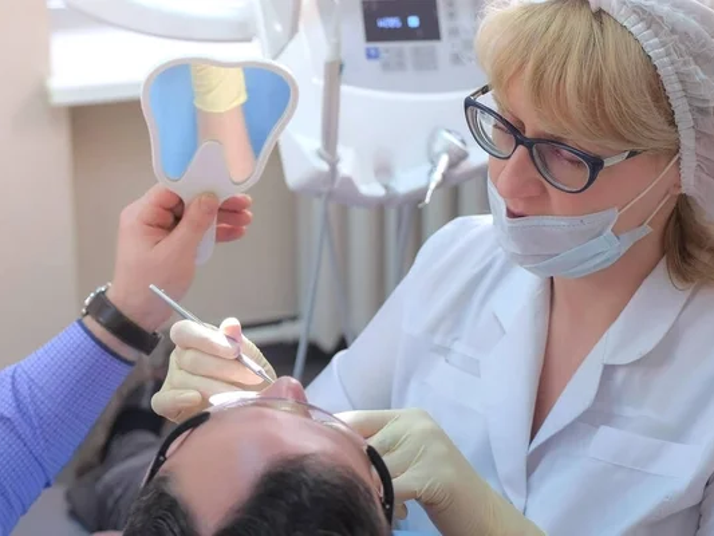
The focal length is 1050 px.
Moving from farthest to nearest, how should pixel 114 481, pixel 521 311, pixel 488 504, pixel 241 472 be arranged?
pixel 114 481
pixel 521 311
pixel 488 504
pixel 241 472

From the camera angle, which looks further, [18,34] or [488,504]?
[18,34]

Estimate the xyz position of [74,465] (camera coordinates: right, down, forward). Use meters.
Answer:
(-0.62, 0.43, 2.31)

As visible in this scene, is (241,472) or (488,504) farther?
(488,504)

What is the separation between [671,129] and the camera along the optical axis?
3.95 feet

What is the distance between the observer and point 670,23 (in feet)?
3.81

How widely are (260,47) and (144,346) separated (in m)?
0.59

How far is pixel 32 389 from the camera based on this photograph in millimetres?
1305

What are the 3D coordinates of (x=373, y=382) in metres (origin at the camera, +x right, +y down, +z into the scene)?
(0.02, 0.17, 1.52)

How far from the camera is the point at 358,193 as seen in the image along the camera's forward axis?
5.76ft

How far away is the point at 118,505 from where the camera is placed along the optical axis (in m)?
1.99

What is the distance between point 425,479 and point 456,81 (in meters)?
0.95

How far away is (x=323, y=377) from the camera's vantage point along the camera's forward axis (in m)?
1.58

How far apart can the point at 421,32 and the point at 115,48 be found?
0.89m

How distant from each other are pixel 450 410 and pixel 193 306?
1.34 metres

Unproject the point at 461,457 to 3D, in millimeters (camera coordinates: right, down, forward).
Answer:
(113, 204, 1126)

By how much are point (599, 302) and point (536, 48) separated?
0.35 meters

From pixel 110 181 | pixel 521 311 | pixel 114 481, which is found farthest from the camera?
pixel 110 181

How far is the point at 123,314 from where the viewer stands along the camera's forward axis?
53.0 inches

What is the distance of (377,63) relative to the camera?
6.00ft

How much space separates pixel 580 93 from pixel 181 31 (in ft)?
2.49

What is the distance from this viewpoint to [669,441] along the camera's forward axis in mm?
1239
